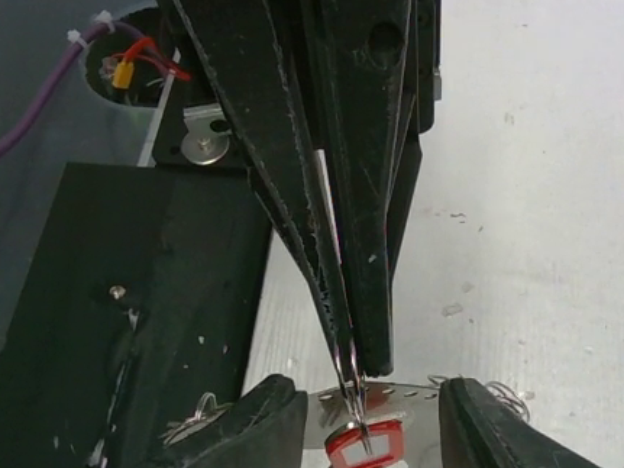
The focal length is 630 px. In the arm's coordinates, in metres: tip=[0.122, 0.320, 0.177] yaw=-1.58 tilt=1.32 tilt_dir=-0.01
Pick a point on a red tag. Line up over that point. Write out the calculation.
Red tag: at (353, 461)
Spot straight below the gripper: (371, 416)
Error right in the picture ≈ -0.005 m
Error up in the picture ≈ -0.010 m
Picture right, in the arm's axes = (cos(yaw), sin(yaw)) = (cos(-1.58), sin(-1.58)) = (-0.009, -1.000)
Picture up, in the arm's axes = (-sin(yaw), cos(yaw)) = (1.000, -0.009)
Move = error right · picture right + error up · picture up = -0.005 · (-0.009, -1.000) + (-0.010) · (1.000, -0.009) = (-0.010, 0.005) m
Goal = tip + move = (0.122, 0.320) + (-0.010, 0.005) = (0.112, 0.325) m
Length of the move = √((-0.010)² + 0.005²) = 0.011 m
Lined up before moving (within 0.02 m)? 0.011 < 0.02, so yes
